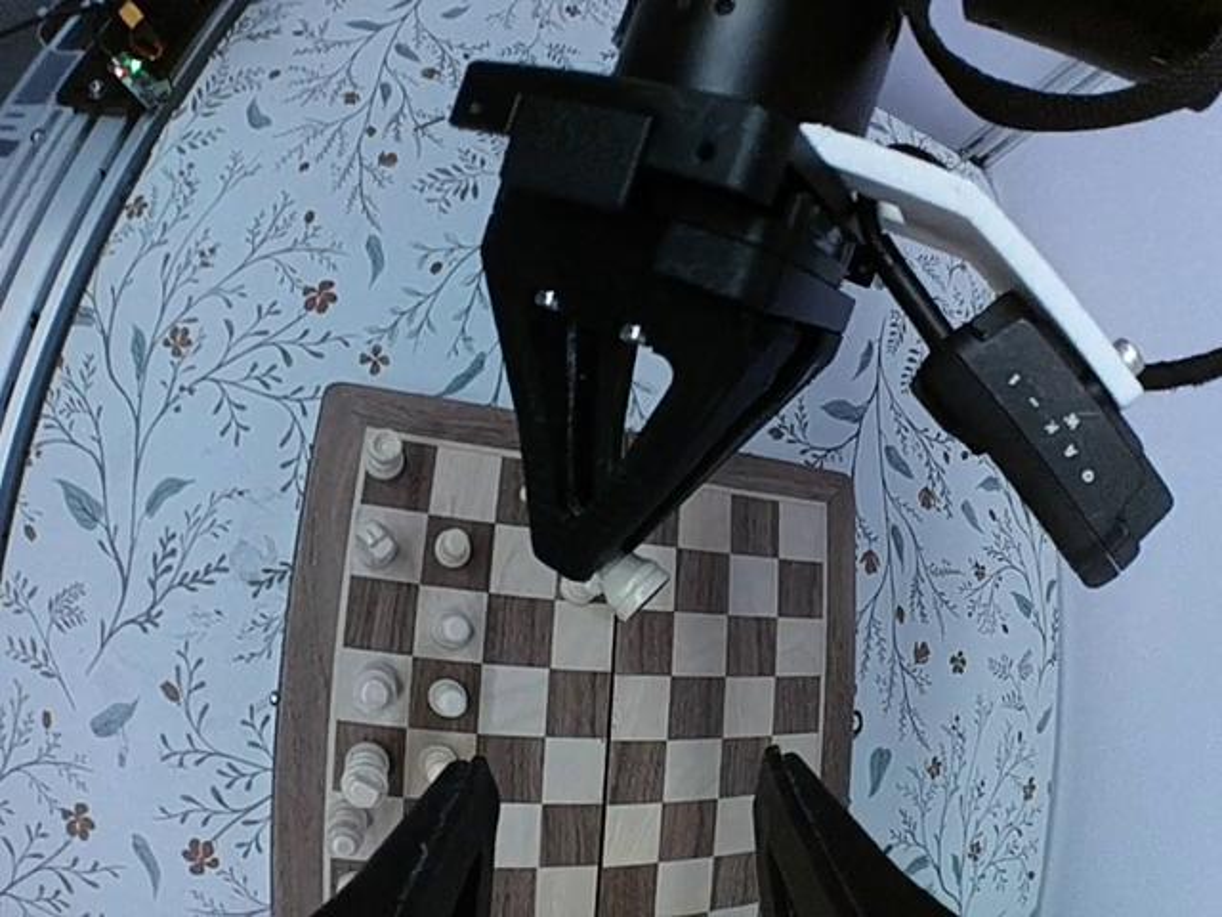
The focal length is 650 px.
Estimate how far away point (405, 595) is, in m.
0.259
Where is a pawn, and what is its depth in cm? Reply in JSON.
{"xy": [375, 545], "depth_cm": 25.8}
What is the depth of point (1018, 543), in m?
0.441
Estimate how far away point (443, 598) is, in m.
0.264
